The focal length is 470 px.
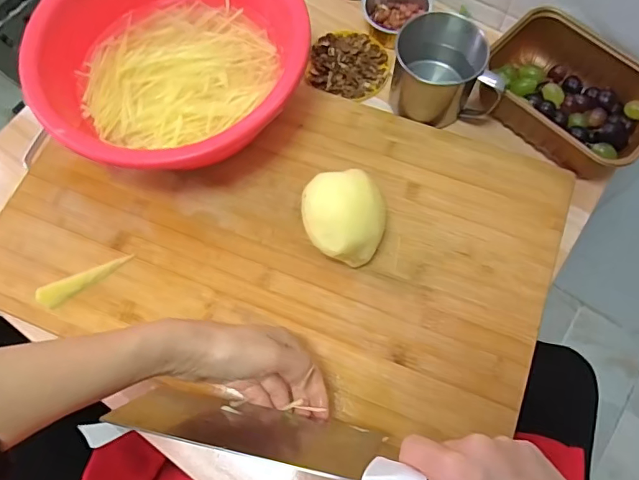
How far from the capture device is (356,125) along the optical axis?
51.8cm

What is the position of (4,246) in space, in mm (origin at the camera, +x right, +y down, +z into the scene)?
(-311, 6, 463)

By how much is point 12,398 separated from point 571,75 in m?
0.593

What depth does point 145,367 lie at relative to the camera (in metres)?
0.292

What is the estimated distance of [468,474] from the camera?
0.254 metres

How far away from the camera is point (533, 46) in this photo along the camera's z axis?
21.84 inches

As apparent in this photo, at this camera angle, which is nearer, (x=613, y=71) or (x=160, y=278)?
(x=160, y=278)

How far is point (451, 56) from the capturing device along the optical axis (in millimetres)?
492

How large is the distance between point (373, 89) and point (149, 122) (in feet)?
0.824

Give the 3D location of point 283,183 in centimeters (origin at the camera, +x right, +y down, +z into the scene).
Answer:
(-3.7, -5.9, 48.7)

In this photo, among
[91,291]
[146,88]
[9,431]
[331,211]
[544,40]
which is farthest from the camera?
[544,40]

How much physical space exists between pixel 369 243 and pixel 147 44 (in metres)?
0.334

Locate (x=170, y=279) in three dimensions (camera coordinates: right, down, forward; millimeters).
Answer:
(-143, 38, 450)

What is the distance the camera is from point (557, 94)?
1.650ft

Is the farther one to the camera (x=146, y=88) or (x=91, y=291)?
(x=146, y=88)

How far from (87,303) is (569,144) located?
0.501 metres

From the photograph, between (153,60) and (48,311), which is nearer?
(48,311)

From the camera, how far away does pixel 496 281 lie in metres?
0.455

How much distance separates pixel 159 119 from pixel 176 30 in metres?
0.125

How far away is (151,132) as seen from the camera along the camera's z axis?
47.1 cm

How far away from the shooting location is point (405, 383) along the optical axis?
1.373 feet

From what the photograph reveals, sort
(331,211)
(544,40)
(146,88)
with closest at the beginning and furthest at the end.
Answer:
(331,211) → (146,88) → (544,40)
